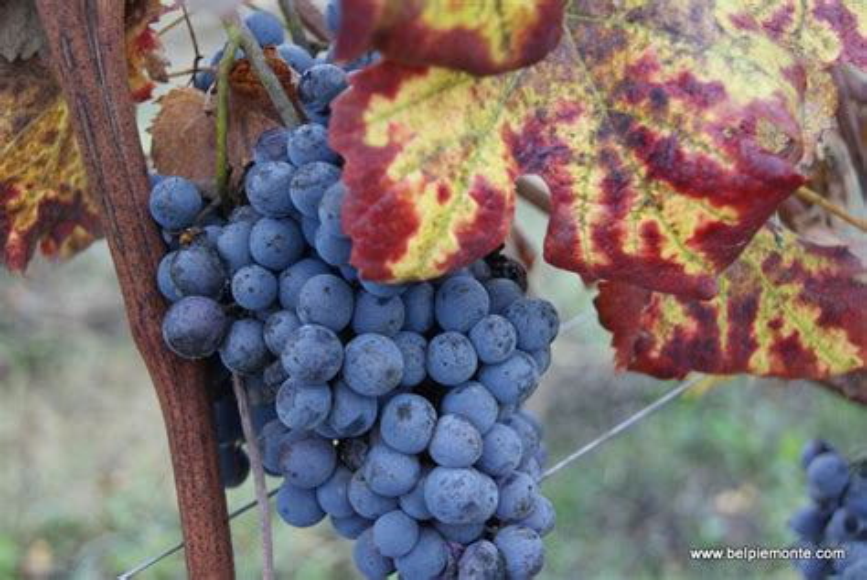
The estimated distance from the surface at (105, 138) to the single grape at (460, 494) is 13.0 centimetres.
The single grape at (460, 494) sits 43.4 centimetres from the camera.
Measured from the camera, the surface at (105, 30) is 44.0 centimetres away.
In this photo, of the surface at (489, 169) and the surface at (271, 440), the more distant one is the surface at (271, 440).
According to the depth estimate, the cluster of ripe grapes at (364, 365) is 42.7 centimetres from the camera.
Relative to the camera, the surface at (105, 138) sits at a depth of 43.9 centimetres.
